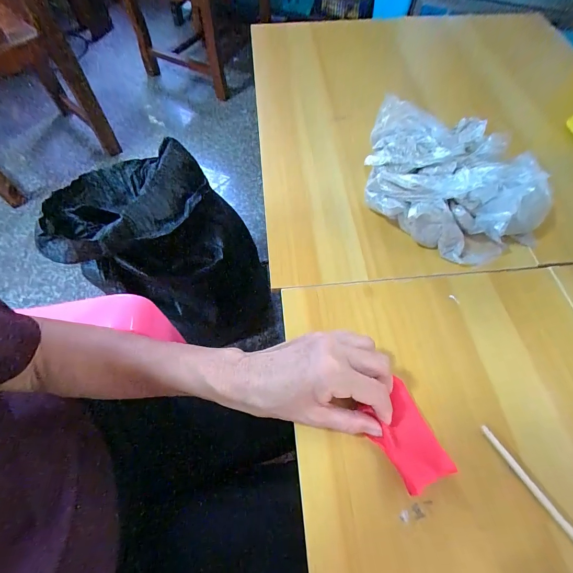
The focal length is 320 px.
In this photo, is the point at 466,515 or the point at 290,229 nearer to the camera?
the point at 466,515

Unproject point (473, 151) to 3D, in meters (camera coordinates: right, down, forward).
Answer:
(0.228, -0.165, 0.388)

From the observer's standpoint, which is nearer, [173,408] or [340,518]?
[340,518]

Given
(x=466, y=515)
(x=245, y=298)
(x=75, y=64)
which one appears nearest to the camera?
(x=466, y=515)

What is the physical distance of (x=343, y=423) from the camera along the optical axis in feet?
0.829

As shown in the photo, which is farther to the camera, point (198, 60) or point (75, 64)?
point (198, 60)

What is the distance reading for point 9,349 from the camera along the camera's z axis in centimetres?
27.4

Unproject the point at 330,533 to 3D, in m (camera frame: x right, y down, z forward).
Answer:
(0.034, 0.193, 0.250)

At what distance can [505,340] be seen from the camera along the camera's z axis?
1.092 ft

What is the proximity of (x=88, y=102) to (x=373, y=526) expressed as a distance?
1.547 m

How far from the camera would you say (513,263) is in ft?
1.200

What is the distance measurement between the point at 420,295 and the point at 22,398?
396mm

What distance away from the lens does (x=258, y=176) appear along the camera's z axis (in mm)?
1264

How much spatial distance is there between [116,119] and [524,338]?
6.033 ft

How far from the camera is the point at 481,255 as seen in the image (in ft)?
1.205

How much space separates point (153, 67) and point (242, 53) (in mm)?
738

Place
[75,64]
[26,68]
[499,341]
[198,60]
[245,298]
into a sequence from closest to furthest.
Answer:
[499,341], [245,298], [75,64], [26,68], [198,60]

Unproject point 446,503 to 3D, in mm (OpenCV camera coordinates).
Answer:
(124, 168, 247)

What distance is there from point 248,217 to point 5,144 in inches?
42.60

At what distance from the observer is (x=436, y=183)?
0.348 m

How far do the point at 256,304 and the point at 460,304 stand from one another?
1.369 feet

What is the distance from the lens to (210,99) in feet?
5.412

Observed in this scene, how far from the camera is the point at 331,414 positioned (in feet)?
0.810
